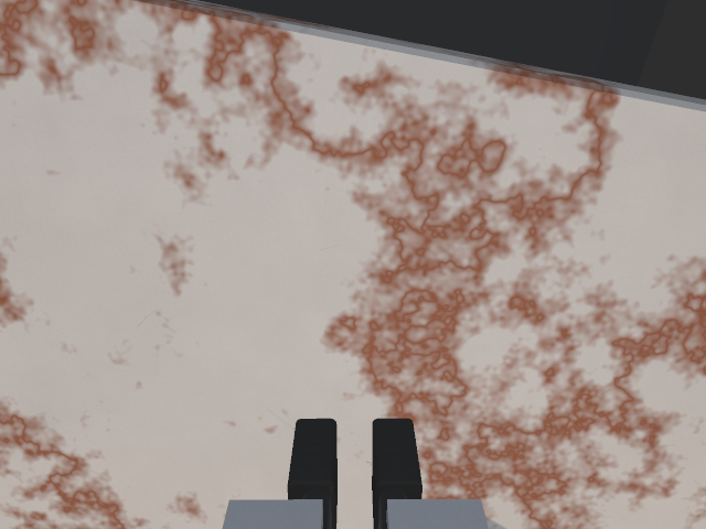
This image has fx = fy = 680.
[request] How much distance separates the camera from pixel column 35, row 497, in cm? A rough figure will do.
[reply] approximately 30cm
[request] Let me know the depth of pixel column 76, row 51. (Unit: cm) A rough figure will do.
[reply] approximately 22cm
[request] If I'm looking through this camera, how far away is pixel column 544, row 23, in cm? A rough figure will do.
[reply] approximately 91cm
